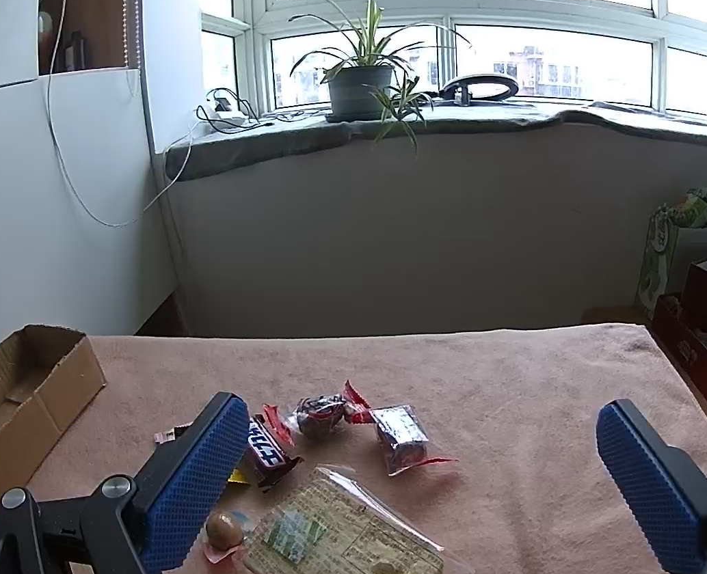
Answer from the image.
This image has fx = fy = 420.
Input: Please report the distance between the lens and the small round candy at (223, 529). A rough figure will do. Reply in plain English.
Output: The estimated depth of the small round candy at (223, 529) from the camera is 25 centimeters.
Input: Looking at this photo, what's the depth of the point at (545, 5)? A rough figure will do. Reply in plain English.
Output: From where the picture was taken, the point at (545, 5) is about 117 centimeters away.
Input: checking depth order, the point at (656, 330) or the point at (303, 28) nearer the camera? Reply in plain English.
Output: In this photo, of the point at (656, 330) and the point at (303, 28), the one closer to the camera is the point at (656, 330).
Input: Kindly provide the distance between the small round candy at (223, 529) and the point at (700, 52). A rough figure will do. Reply in plain English.
Output: As the crow flies, the small round candy at (223, 529) to the point at (700, 52) is 207 centimeters.
Input: Which is nearer to the camera, would you say: the point at (662, 52) or the point at (650, 389)? Reply in plain English.
Output: Of the point at (662, 52) and the point at (650, 389), the camera is closer to the point at (650, 389).
Input: What is the depth value of the point at (654, 334)? A rough figure will do. Reply in plain English.
Output: The point at (654, 334) sits 74 centimeters from the camera.
